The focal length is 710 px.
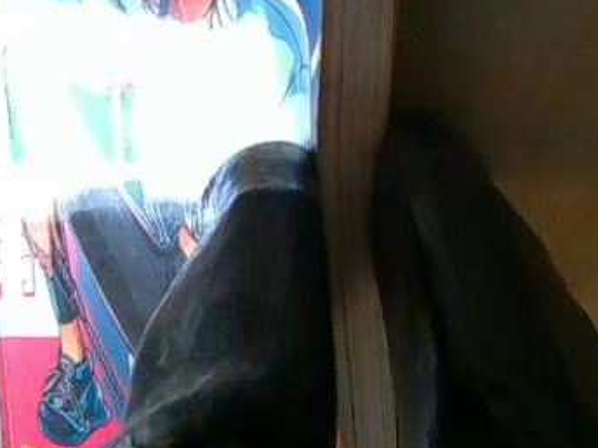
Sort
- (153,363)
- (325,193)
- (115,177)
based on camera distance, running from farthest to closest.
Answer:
1. (115,177)
2. (325,193)
3. (153,363)

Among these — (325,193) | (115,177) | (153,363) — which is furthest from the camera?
(115,177)

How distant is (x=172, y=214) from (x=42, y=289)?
6.4cm

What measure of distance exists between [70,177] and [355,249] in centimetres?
8.2

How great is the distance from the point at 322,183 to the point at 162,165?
45 mm

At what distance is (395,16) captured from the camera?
8.6 cm

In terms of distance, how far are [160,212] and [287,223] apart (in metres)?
0.063

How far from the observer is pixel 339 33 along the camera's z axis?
86 millimetres

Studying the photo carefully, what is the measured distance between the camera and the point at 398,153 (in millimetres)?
84

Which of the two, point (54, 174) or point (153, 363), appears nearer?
point (153, 363)

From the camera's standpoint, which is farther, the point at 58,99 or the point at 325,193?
the point at 58,99

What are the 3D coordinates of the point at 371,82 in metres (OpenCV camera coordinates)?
(0.009, -0.018, 0.087)

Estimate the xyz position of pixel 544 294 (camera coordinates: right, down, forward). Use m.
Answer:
(0.023, 0.007, 0.064)

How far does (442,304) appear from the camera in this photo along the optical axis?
0.065m

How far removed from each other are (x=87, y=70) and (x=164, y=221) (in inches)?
1.34

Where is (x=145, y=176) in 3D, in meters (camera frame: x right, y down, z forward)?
(-0.028, -0.009, 0.128)

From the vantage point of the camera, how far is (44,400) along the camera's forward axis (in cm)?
18.5

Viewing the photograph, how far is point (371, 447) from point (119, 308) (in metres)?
0.068

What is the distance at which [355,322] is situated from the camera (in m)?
0.093

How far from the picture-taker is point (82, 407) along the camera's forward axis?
0.171 meters

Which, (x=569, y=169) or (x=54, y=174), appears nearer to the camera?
(x=569, y=169)

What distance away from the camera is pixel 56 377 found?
0.585 ft

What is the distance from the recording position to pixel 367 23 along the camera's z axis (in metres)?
0.085
